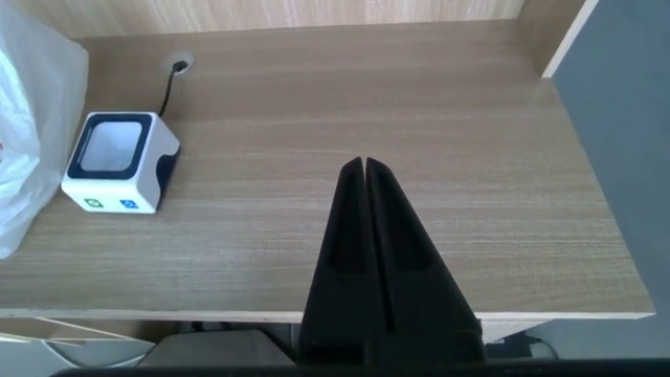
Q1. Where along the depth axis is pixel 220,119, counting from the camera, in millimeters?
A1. 488 mm.

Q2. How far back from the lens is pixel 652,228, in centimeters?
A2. Approximately 117.9 cm.

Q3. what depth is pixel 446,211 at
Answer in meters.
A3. It's roughly 0.404 m from the lens.

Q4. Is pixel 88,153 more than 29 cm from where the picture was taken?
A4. Yes.

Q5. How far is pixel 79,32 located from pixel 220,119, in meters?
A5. Roughly 0.374 m in a straight line.

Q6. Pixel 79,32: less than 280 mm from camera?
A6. No.

